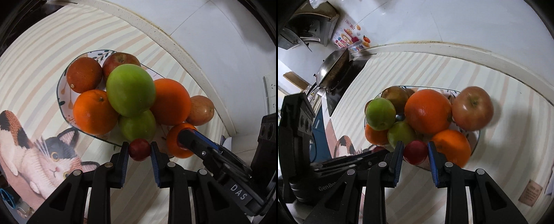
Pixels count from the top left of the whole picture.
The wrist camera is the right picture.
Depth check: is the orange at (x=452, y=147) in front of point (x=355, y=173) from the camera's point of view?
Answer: no
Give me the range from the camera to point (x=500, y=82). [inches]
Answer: Depth: 7.3 inches.
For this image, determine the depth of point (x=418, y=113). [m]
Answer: The camera is 0.156 metres from point (x=418, y=113).
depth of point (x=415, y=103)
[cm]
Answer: Approximately 16.1 centimetres.
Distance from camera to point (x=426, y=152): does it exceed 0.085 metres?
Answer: yes
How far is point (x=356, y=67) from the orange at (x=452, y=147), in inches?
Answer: I get 28.0 inches.
